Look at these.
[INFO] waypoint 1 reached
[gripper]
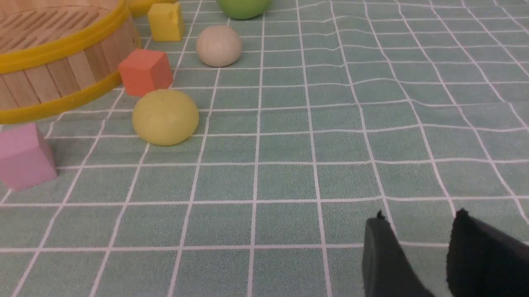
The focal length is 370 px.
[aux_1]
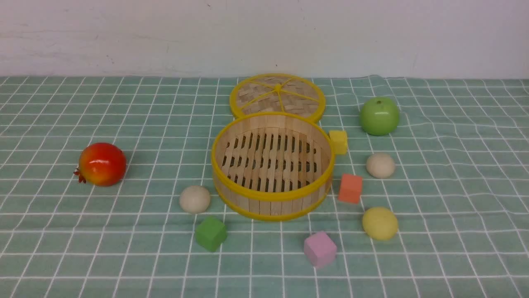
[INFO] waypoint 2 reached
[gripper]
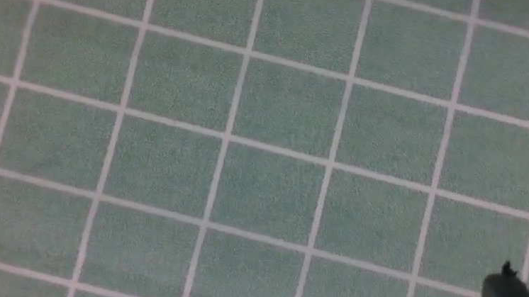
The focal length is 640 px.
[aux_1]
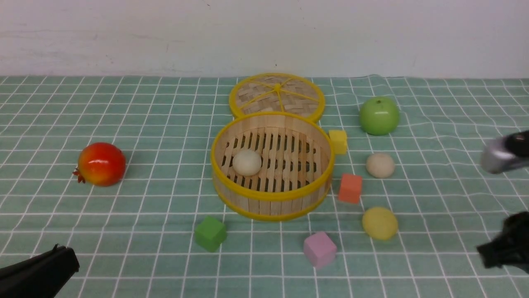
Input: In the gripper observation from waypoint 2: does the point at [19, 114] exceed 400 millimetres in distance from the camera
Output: No.
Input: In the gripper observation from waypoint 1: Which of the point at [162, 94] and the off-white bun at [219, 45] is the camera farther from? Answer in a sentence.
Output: The off-white bun at [219, 45] is farther.
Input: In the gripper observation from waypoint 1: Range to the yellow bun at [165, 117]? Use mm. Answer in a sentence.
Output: The yellow bun at [165, 117] sits about 316 millimetres away.
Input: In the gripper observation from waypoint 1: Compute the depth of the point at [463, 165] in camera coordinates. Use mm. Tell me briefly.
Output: 295 millimetres, roughly.
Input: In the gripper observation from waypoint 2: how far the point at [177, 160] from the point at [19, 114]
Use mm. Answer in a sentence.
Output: My estimate is 81 millimetres.
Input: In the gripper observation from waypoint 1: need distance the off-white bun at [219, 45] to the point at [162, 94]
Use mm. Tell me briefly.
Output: Just about 115 millimetres.
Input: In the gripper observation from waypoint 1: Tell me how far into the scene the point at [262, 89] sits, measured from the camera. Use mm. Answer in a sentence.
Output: I'd say 381 millimetres.
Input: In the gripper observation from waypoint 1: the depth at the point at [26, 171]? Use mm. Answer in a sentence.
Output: It's about 292 millimetres away.
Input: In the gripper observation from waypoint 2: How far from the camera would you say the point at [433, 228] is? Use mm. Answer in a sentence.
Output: I'd estimate 287 millimetres.
